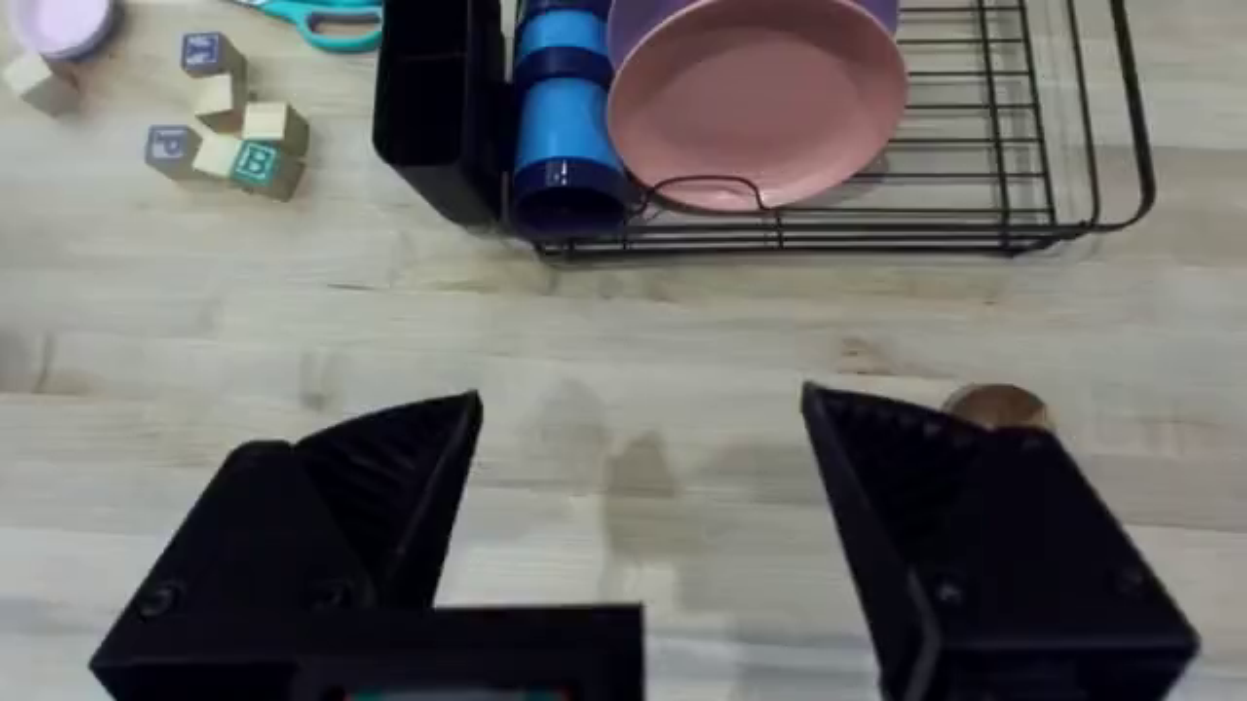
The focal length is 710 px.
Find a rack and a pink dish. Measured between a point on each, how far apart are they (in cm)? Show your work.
Rack: pixel (981, 184), depth ≈ 52.4 cm
Pink dish: pixel (760, 88), depth ≈ 43.0 cm
Gap in the image plane ≈ 18.3 cm
Depth gap = 52.4 - 43.0 = 9.4 cm
Distance = √(gap in the image plane² + depth gap²) = √(18.3² + 9.4²) = 20.6 cm
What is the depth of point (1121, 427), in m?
0.481
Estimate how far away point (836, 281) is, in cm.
50.9
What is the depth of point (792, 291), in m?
0.508
